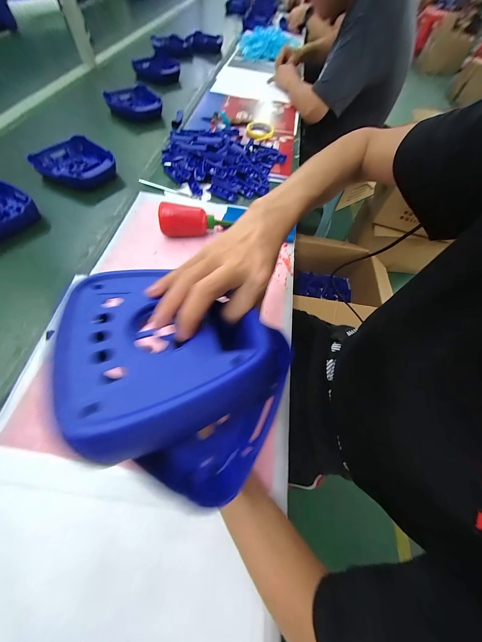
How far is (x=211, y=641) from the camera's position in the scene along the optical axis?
28.9 cm

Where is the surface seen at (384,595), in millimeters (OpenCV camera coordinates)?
(129, 248, 193)

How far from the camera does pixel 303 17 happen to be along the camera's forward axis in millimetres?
1354

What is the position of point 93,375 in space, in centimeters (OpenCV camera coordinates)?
(-10.0, 3.7, 14.6)

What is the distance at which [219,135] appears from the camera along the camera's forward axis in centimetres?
64.6

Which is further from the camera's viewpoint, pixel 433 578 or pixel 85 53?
pixel 85 53

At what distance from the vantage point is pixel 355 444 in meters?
0.45

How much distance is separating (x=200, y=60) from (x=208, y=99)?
546 millimetres

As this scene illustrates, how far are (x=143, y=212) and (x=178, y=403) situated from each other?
1.679 ft

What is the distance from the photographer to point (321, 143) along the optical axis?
1137 mm

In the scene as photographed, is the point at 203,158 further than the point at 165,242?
Yes

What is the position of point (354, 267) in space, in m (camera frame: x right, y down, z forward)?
(0.685, -0.325, 1.298)

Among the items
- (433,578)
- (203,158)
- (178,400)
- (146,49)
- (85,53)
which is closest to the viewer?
(178,400)

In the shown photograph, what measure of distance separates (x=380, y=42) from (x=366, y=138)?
775mm

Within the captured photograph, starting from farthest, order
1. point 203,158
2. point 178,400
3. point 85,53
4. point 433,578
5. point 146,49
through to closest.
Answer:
1. point 146,49
2. point 85,53
3. point 203,158
4. point 433,578
5. point 178,400

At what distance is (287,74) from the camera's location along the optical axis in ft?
2.92

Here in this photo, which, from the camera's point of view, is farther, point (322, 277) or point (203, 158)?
point (322, 277)

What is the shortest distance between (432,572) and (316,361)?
1.247 feet

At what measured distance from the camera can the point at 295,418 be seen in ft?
1.65

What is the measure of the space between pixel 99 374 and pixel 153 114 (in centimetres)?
98.0

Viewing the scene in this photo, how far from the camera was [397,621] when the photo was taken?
6.96 inches

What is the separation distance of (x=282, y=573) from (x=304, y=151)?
1.48 metres

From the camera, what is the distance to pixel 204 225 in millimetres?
471
